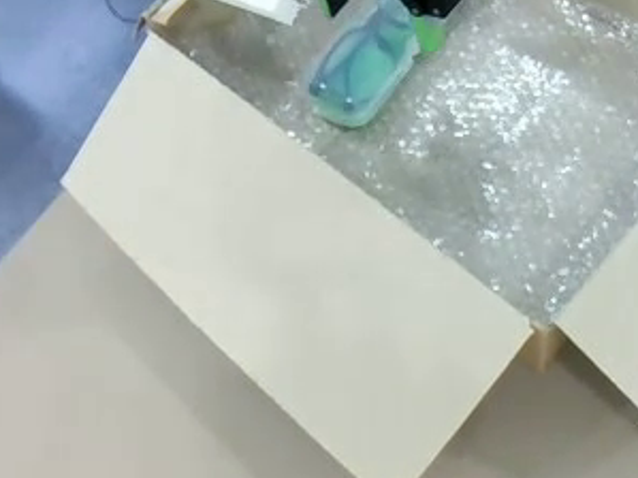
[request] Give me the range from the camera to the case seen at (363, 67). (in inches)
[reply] 22.4 inches.
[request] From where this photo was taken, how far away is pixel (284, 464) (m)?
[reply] 0.491 meters.
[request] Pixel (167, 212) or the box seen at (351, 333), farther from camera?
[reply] Pixel (167, 212).
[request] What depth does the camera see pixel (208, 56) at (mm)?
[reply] 594 millimeters.
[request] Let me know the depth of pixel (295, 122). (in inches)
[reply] 23.0 inches.
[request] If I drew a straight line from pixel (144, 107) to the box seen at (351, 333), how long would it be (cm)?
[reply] 22.7 centimeters.
